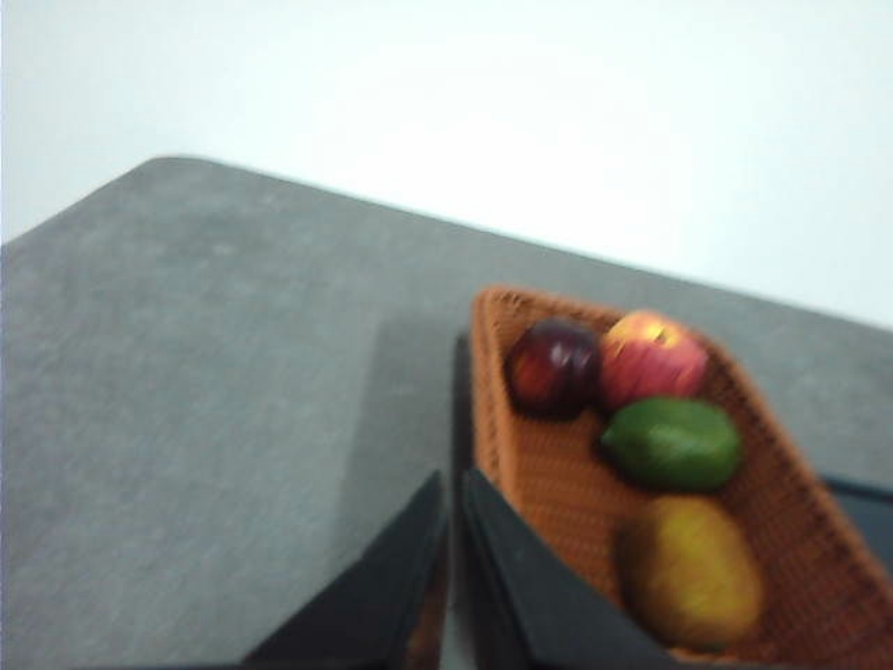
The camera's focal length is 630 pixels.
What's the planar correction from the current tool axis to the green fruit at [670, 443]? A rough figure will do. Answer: The gripper should go 5in right and 4in down.
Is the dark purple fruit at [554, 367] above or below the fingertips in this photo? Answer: The dark purple fruit at [554, 367] appears above the fingertips in the photo.
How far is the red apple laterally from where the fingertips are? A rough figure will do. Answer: About 5in right, I think.
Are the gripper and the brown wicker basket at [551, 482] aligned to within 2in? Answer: no
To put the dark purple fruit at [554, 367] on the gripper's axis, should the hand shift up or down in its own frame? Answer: Go down.
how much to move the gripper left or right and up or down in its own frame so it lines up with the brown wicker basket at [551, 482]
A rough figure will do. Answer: It's 2in right and 6in down.
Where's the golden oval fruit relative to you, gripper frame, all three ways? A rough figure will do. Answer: It's 4in right, 5in down and 5in forward.
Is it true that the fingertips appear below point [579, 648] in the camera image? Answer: No.
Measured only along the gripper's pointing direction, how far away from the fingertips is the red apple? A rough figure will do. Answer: Close to 11in.
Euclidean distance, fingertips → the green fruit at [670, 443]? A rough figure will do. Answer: I estimate 11in.
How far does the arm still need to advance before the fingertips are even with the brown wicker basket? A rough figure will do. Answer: About 8in, forward only.
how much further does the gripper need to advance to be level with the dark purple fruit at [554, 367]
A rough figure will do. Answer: Still 10in.
